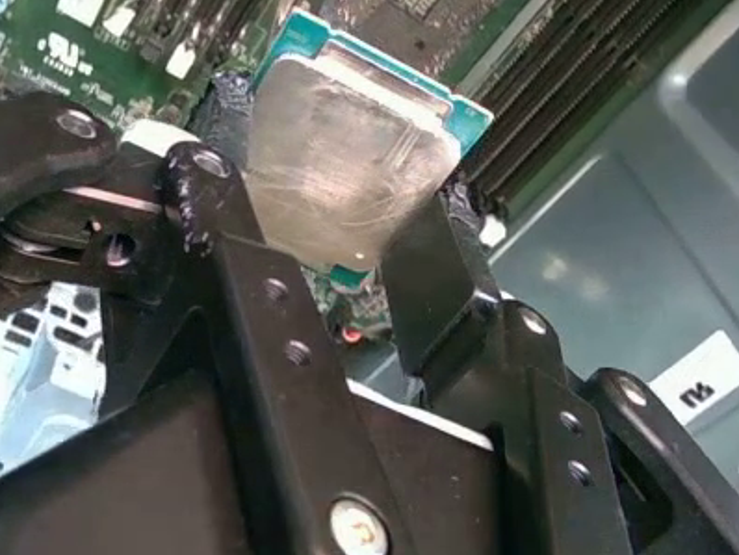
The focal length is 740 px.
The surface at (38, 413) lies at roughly 10 inches from the camera.
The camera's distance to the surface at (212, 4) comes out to 9 inches.
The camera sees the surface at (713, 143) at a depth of 10 inches.
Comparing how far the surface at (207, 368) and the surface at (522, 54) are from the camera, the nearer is the surface at (207, 368).
